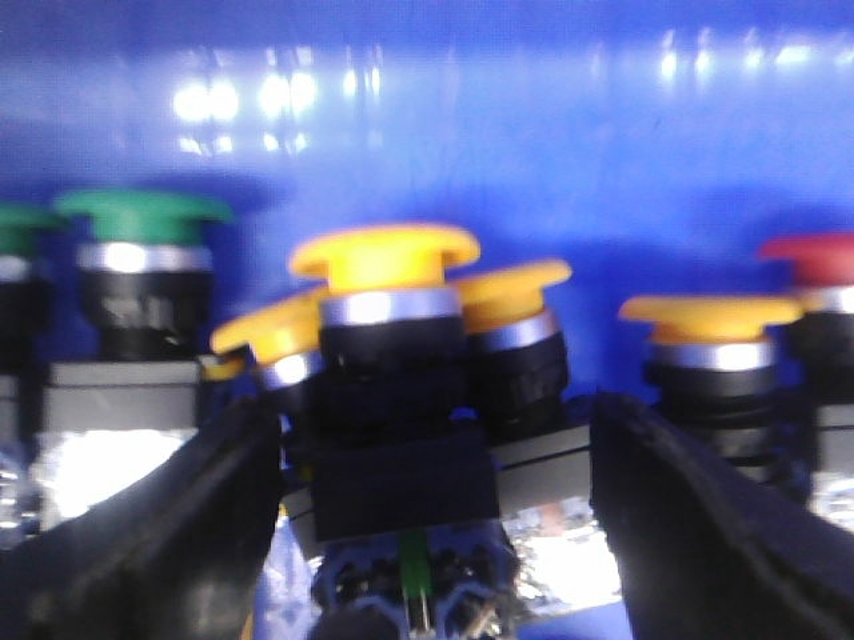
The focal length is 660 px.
the yellow button located at (392,256) grip opening:
0.011 m.
the yellow button located at (392,256) major axis length:
0.036 m.
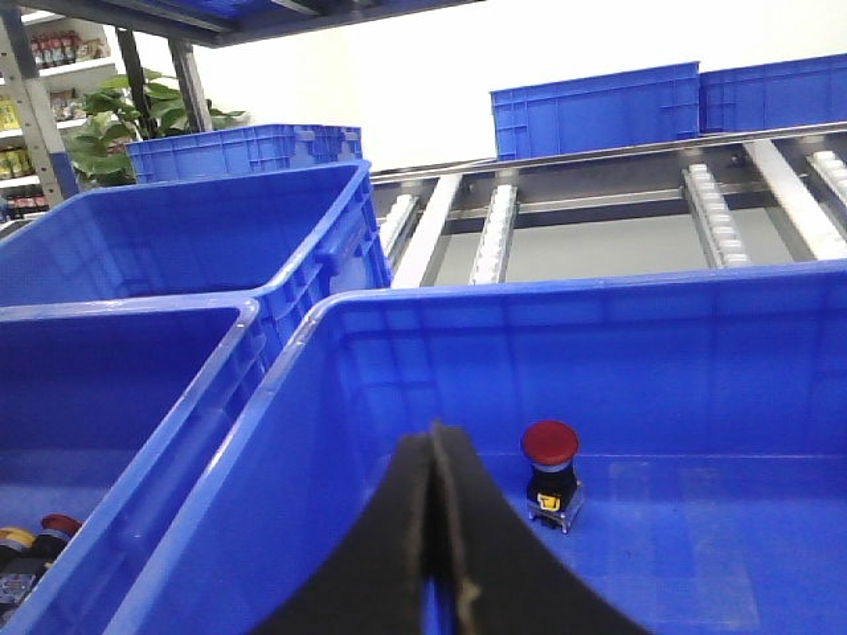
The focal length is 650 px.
the red button located at (548,443) grip opening:
0.037 m.
